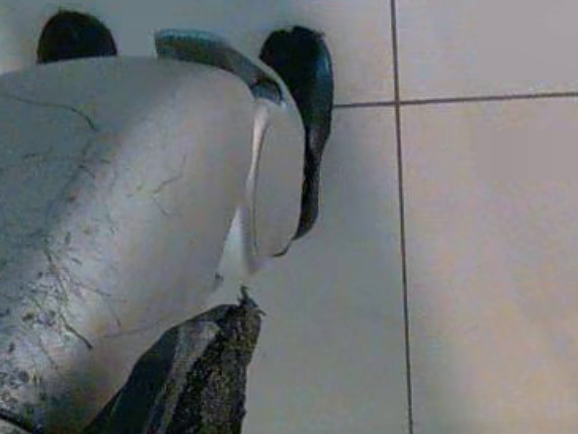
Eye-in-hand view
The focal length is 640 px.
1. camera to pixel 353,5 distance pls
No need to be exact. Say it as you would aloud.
sixty centimetres
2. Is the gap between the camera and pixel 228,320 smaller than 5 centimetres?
nope
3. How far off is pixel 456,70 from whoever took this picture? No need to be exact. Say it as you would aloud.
fifty-nine centimetres
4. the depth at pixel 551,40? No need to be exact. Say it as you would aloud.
fifty-eight centimetres
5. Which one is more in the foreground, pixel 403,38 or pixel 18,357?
pixel 18,357
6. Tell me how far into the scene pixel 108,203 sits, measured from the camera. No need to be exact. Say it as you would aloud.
eleven centimetres
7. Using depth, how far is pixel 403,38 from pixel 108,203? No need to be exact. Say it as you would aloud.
fifty-three centimetres
